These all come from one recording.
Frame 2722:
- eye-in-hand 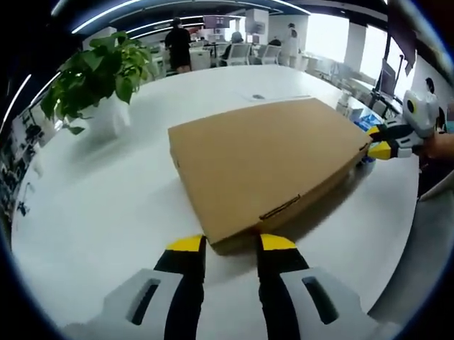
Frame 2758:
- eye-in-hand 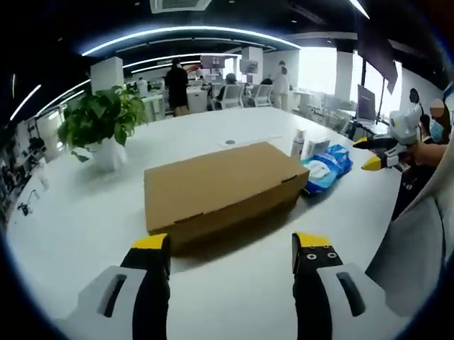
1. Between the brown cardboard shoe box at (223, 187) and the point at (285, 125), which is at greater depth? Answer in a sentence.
Of the two, the brown cardboard shoe box at (223, 187) and the point at (285, 125), the farther is the point at (285, 125).
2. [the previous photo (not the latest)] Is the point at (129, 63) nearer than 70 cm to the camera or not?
yes
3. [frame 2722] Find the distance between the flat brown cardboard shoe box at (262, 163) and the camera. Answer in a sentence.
The image puts the flat brown cardboard shoe box at (262, 163) at a depth of 13.4 cm.
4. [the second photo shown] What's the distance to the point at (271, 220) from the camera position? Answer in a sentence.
The scene depth at the point at (271, 220) is 28.3 cm.
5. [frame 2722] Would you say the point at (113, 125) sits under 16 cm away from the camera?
no
